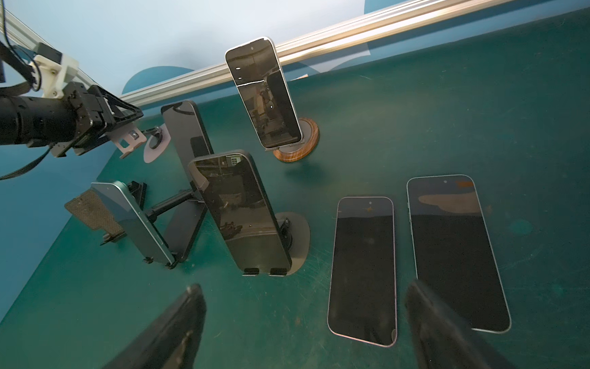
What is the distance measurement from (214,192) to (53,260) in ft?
1.89

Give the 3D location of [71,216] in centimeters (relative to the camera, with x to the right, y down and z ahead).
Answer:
(-57.7, 7.4, 61.4)

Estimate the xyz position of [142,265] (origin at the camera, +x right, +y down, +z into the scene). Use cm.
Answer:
(-26.8, 13.2, 42.2)

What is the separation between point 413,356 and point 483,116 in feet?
0.93

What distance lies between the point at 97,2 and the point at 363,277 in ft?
2.31

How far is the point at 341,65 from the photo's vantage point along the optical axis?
0.46 m

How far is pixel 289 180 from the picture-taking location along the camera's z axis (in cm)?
37.9

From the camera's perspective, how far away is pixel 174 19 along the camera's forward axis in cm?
46.3

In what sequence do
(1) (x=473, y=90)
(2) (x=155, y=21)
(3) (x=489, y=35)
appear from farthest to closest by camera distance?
(2) (x=155, y=21) → (3) (x=489, y=35) → (1) (x=473, y=90)

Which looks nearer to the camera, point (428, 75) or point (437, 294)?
point (437, 294)

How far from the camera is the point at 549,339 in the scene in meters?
0.19

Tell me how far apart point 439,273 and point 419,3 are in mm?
359

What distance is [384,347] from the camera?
23.5cm

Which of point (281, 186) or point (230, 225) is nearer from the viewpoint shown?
point (230, 225)

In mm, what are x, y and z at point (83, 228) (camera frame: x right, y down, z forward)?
(-496, 95, 560)

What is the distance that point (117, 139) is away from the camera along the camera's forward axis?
0.40 metres

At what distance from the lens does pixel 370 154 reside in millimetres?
338

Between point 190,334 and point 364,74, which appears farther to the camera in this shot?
point 364,74

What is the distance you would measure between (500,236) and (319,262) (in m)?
0.19

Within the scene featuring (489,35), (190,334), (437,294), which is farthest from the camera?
(489,35)

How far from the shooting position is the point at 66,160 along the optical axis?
0.62 m

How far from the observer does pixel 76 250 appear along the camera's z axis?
0.53 meters

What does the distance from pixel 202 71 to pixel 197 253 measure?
371mm
